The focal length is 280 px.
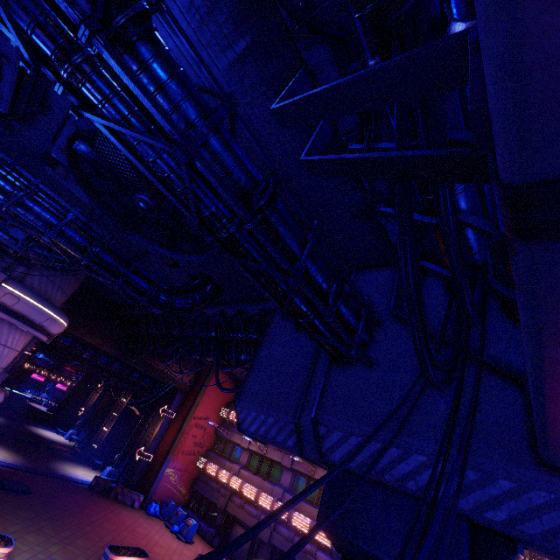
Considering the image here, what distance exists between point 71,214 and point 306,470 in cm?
2242

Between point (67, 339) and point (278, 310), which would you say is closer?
point (278, 310)

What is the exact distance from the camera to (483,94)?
122cm

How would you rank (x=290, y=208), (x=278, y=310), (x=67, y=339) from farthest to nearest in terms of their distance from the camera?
(x=67, y=339), (x=278, y=310), (x=290, y=208)

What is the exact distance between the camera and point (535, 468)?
416 centimetres

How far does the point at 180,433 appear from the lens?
25.8m

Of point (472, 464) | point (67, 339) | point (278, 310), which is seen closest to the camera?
point (472, 464)

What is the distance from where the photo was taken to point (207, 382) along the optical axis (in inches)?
1118

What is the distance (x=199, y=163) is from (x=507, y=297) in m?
5.53

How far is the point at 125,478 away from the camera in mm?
25250

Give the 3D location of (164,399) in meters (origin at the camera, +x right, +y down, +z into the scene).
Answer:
(-12.06, 12.52, 29.36)

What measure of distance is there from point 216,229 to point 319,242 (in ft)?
6.75

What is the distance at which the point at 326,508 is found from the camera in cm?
610

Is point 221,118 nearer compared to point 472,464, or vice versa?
point 221,118

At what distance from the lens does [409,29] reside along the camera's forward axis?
3.19 m

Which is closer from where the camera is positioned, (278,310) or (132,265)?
(132,265)

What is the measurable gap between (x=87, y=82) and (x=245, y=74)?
3331mm

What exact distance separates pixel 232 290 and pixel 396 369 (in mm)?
8858

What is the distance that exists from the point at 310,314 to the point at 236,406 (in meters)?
6.35

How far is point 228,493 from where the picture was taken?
23.8 m

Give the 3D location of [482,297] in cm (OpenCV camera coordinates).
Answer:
(341, 30, 471)

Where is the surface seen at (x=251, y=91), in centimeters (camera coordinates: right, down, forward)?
(-58, -382, 568)

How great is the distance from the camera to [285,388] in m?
9.38
